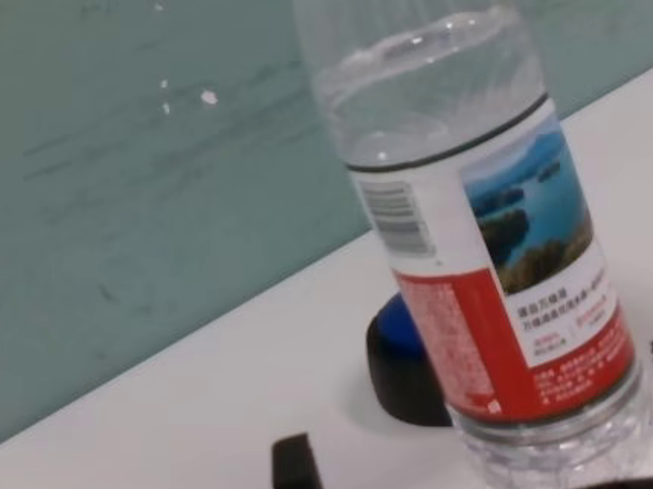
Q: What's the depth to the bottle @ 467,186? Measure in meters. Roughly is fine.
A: 0.26
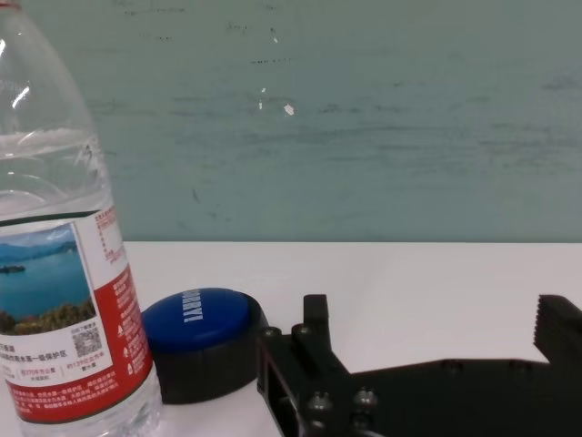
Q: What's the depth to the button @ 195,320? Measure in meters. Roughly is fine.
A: 0.31
